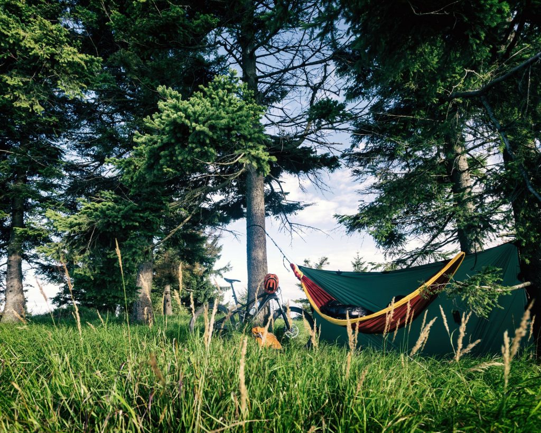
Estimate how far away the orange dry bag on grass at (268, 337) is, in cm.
313.0
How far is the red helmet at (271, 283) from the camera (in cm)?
385.7
